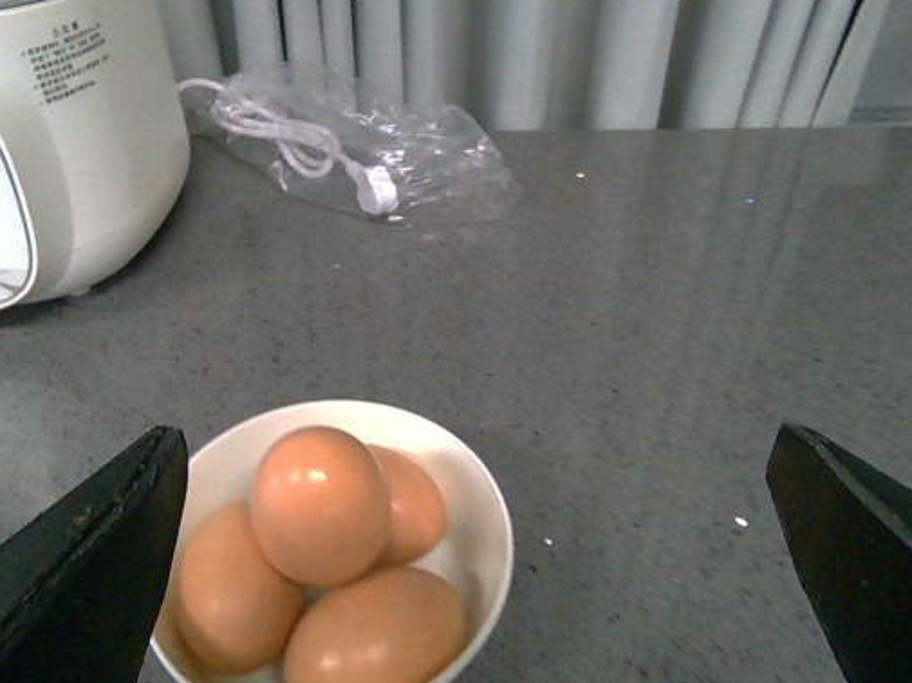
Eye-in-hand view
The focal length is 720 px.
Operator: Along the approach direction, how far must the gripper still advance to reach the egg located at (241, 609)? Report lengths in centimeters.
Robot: ~6.0 centimeters.
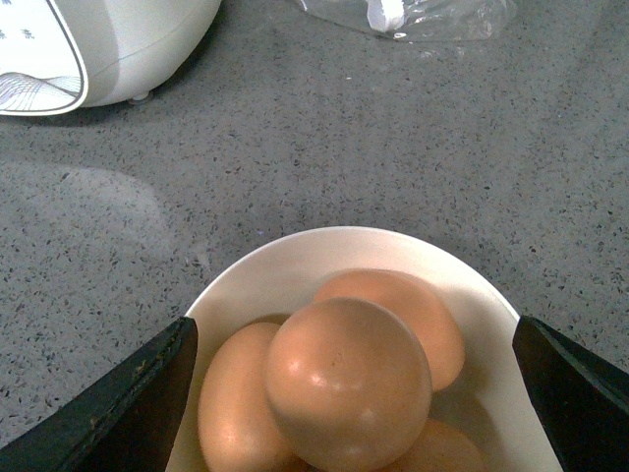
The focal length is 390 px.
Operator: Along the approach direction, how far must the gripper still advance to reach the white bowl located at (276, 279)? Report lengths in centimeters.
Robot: ~4.1 centimeters.
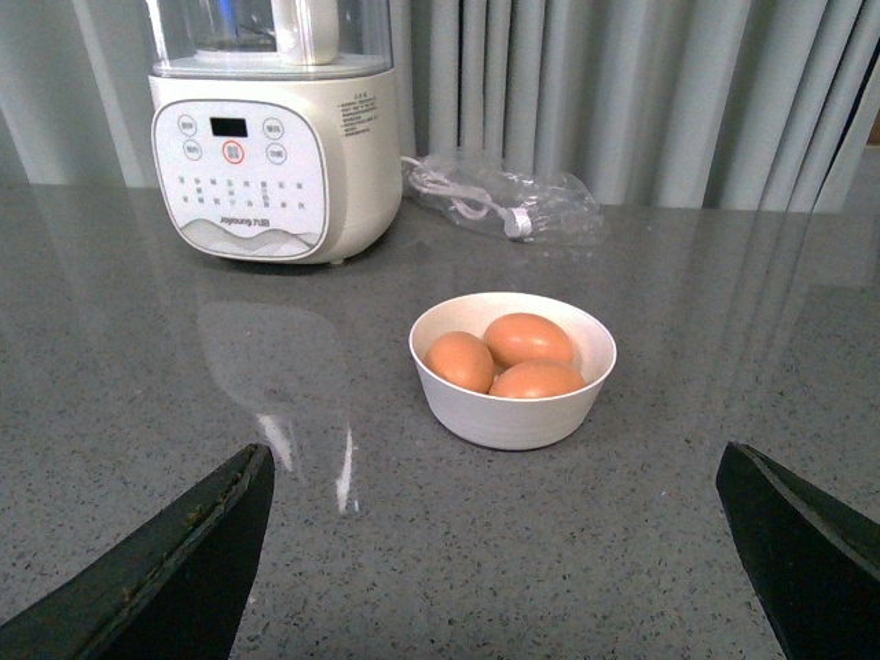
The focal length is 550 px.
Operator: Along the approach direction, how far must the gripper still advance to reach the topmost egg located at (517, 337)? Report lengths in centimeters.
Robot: ~21.3 centimeters.
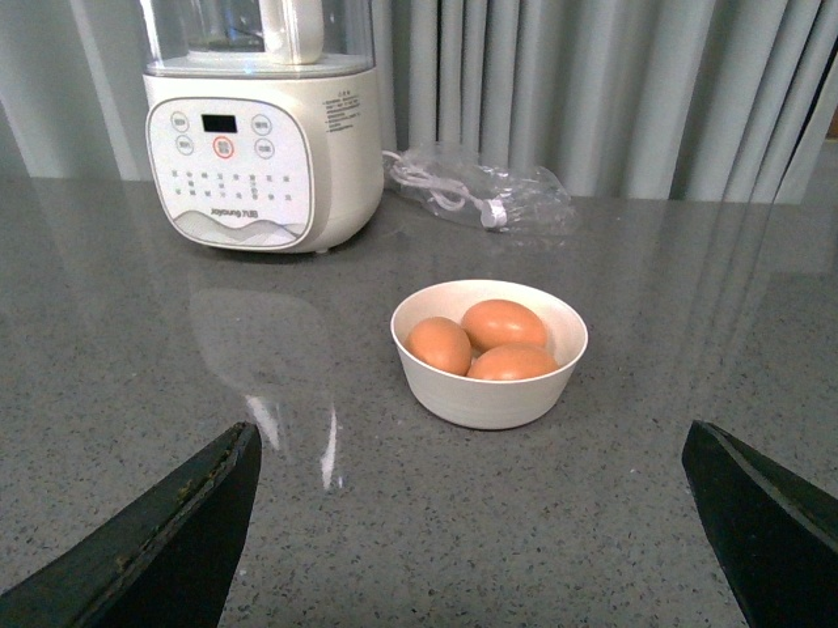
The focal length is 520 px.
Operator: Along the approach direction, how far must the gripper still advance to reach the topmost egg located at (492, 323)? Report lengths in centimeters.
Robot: ~21.1 centimeters.
